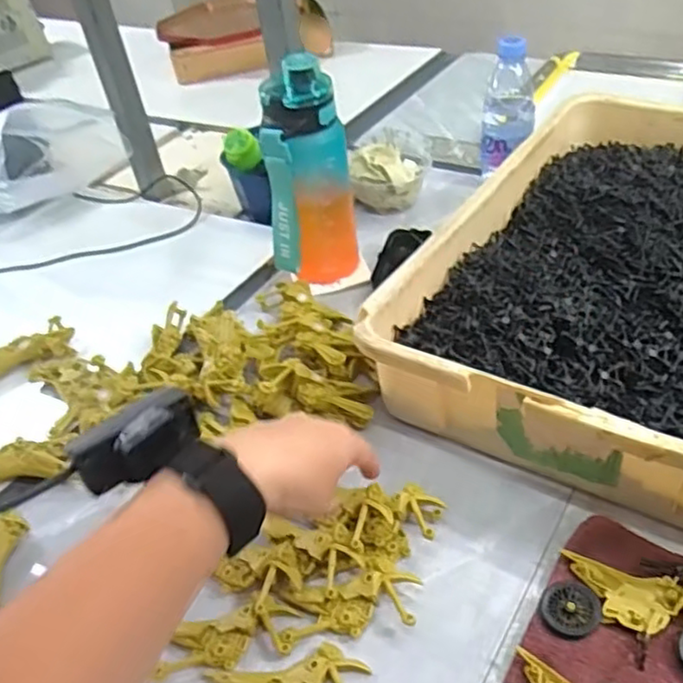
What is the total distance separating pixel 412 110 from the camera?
1077mm

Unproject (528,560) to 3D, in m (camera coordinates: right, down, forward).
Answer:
(0.135, 0.157, 0.452)

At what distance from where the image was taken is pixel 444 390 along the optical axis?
49.7cm

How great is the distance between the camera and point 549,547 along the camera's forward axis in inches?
17.99

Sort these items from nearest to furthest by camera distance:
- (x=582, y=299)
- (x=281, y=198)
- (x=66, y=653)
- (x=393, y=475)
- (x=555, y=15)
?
1. (x=66, y=653)
2. (x=393, y=475)
3. (x=582, y=299)
4. (x=281, y=198)
5. (x=555, y=15)

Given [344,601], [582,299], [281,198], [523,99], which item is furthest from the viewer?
[523,99]

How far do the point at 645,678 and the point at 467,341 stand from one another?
28.6cm

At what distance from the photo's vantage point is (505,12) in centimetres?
265.3

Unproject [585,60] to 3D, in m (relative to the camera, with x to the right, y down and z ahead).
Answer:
(0.413, -0.466, 1.149)

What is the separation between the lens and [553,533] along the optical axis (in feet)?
1.529

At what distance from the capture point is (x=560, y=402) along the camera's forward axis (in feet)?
1.440

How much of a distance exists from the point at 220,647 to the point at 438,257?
373 millimetres

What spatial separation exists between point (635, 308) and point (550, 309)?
80 mm

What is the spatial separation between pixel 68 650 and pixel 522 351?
15.51 inches

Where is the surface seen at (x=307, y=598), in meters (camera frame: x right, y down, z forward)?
(-0.023, 0.177, 0.440)

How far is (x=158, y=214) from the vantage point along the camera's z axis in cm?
92.2

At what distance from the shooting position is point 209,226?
0.899 m

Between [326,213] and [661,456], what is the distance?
1.349 ft

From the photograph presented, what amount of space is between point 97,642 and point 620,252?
1.740 ft

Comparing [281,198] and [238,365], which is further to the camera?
[281,198]

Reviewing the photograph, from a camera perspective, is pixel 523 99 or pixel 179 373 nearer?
pixel 179 373

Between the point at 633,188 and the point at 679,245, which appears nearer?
the point at 679,245

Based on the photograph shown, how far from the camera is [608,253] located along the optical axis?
611mm
